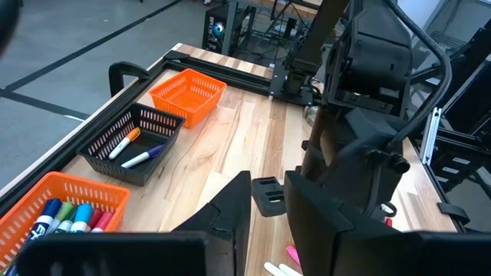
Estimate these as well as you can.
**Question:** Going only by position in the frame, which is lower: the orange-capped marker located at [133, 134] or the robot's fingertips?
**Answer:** the robot's fingertips

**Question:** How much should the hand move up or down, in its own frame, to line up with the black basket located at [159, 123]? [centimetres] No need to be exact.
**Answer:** 8 centimeters down

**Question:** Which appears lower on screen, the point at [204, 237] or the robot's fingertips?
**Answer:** the point at [204, 237]

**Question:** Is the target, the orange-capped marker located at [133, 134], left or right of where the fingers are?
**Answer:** left

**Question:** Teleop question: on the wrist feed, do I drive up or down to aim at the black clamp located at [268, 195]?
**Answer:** down

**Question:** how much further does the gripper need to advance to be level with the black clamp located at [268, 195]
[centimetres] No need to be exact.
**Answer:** roughly 18 centimeters

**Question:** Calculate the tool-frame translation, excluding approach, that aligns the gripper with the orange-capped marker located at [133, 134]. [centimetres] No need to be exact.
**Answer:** 23 centimeters to the left and 10 centimeters down

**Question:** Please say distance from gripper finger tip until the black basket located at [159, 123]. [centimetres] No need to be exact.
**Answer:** roughly 42 centimeters

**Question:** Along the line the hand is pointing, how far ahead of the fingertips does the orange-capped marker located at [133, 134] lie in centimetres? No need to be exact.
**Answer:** roughly 35 centimeters

